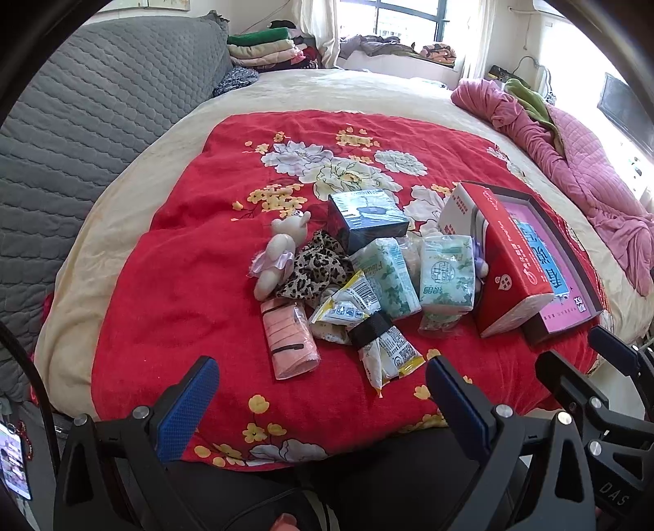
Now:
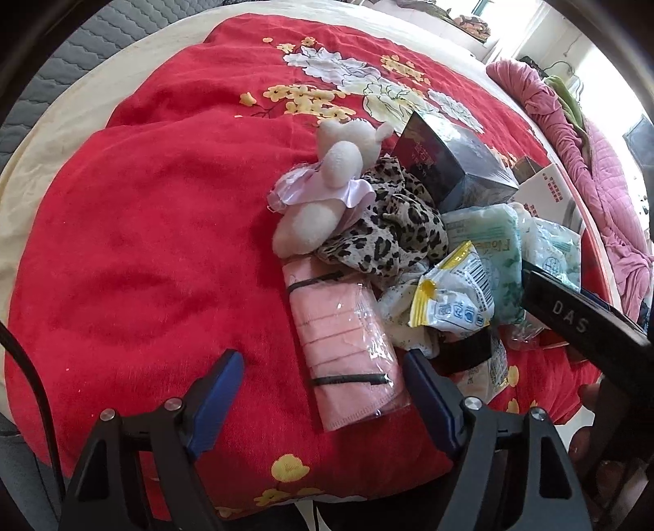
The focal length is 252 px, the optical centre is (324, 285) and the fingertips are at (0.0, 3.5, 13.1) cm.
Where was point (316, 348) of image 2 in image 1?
[271, 338]
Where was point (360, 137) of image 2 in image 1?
[289, 227]
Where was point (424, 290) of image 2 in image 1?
[329, 304]
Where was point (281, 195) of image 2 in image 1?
[251, 269]
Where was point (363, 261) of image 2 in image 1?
[292, 293]
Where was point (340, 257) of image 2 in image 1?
[281, 293]
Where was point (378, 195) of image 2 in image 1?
[305, 256]
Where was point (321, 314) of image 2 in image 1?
[274, 322]
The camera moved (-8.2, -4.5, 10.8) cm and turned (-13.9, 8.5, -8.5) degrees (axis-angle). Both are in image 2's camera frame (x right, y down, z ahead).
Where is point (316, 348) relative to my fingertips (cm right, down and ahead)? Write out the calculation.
Match in image 1: (271, 338)
Lens distortion: small
Corrected for the turn = (271, 338) rotated by (13.9, -8.5, 8.5) degrees = (229, 266)
Disparity in x = 229 - 316 = -87 px
Pixels from centre = 229 - 324 = -95 px
Depth = (focal length · move right - pixels from centre · move ahead) / disparity = (252 · (-8.2) - (-95) · 10.8) / (-87) = (-2066.4 - (-1026)) / (-87) = -1040.4 / (-87) = 12.0 cm
Right of the camera = (x - centre x) · depth / focal length = (316 - 324) · 12.0 / 252 = -0.4 cm
Down from the camera = (y - centre y) · depth / focal length = (348 - 285) · 12.0 / 252 = 3.0 cm
Offset = (right, down, depth) - fingertips = (-0.4, 3.0, 12.0) - (0.0, 3.5, 13.1) = (-0.4, -0.5, -1.1) cm
Is that point where the fingertips would close? yes
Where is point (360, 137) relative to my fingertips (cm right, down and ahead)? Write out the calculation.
Match in image 1: (289, 227)
Lens distortion: too large to triangulate
Depth by eye ≈ 13.1 cm
Right of the camera ≈ 2.2 cm
Down from the camera ≈ -9.0 cm
Offset = (right, down, depth) - fingertips = (2.2, -9.0, 13.1) - (0.0, 3.5, 13.1) = (2.2, -12.5, 0.0) cm
Is that point where the fingertips would close? no
